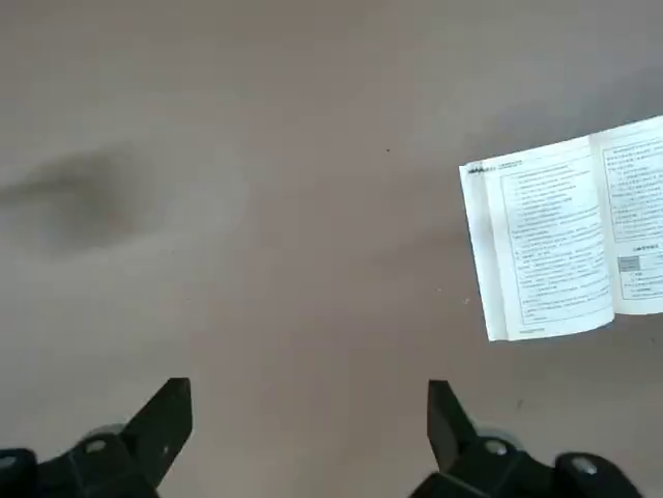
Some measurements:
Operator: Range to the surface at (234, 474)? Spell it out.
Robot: twenty-two inches
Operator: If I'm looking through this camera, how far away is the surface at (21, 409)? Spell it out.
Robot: twenty-one inches
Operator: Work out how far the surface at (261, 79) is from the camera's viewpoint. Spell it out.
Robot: nineteen inches
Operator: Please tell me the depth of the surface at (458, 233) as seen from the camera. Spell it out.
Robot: twenty-one inches
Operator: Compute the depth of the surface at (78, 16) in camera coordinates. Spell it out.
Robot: eighteen inches
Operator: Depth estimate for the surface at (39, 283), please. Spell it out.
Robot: twenty inches
